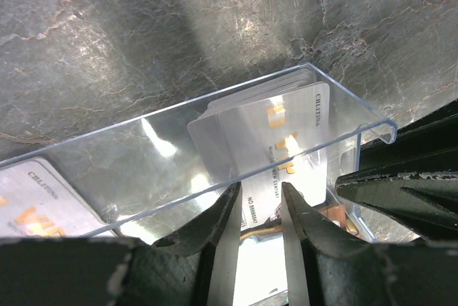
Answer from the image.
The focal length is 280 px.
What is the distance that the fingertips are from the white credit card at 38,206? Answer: 0.113 meters
